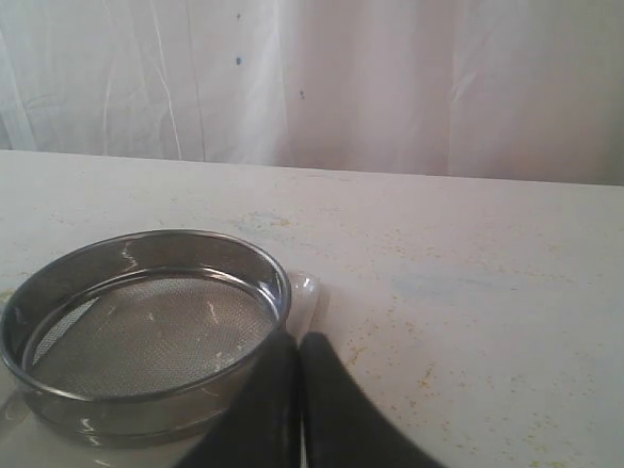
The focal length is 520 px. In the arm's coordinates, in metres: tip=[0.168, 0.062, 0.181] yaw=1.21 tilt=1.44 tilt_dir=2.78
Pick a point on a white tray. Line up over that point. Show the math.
White tray: at (15, 461)
Spot straight below the gripper: below the image
Gap right in the image ~ -0.172 m
Gap up in the image ~ 0.136 m
Image right, in the arm's axes = (cos(yaw), sin(yaw)) = (cos(1.21), sin(1.21)) = (0.353, 0.936)
Image up, in the arm's axes = (-sin(yaw), cos(yaw)) = (-0.936, 0.353)
Move = gap right * image right + gap up * image up = -0.172 * (0.353, 0.936) + 0.136 * (-0.936, 0.353) = (-0.188, -0.113) m
New position = tip + move = (0.168, 0.062) + (-0.188, -0.113) = (-0.020, -0.051) m
Distance to move = sqrt((-0.188)**2 + (-0.113)**2) = 0.219 m
Lined up already (within 0.02 m)? 0.219 >= 0.02, so no
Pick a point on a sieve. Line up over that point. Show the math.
Sieve: at (131, 340)
Spot straight below the gripper: below the image
Gap right in the image ~ -0.127 m
Gap up in the image ~ 0.245 m
Image right, in the arm's axes = (cos(yaw), sin(yaw)) = (cos(1.21), sin(1.21)) = (0.353, 0.936)
Image up, in the arm's axes = (-sin(yaw), cos(yaw)) = (-0.936, 0.353)
Move = gap right * image right + gap up * image up = -0.127 * (0.353, 0.936) + 0.245 * (-0.936, 0.353) = (-0.274, -0.032) m
New position = tip + move = (0.168, 0.062) + (-0.274, -0.032) = (-0.106, 0.030) m
Distance to move = sqrt((-0.274)**2 + (-0.032)**2) = 0.276 m
Lined up already (within 0.02 m)? 0.276 >= 0.02, so no
